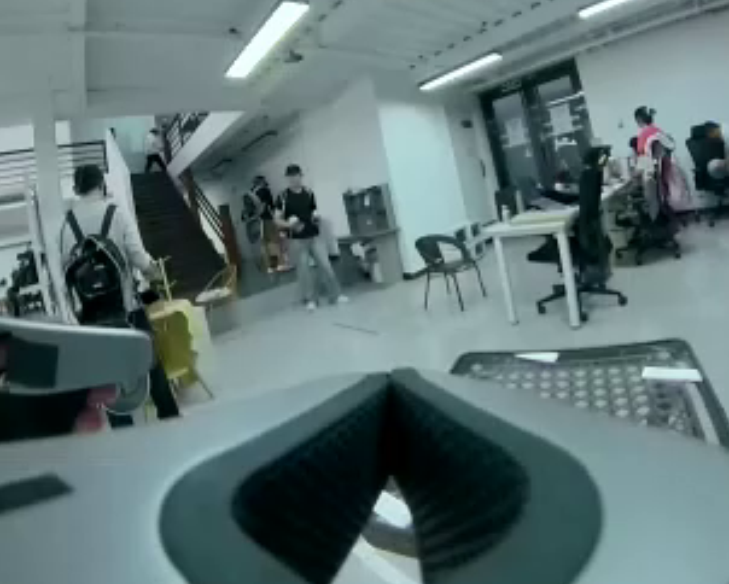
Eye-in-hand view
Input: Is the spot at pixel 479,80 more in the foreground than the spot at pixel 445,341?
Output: No
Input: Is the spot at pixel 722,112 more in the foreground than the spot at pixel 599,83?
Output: Yes
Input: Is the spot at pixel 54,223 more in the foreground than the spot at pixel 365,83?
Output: Yes
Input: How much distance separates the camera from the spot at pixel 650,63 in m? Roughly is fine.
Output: About 3.4 metres
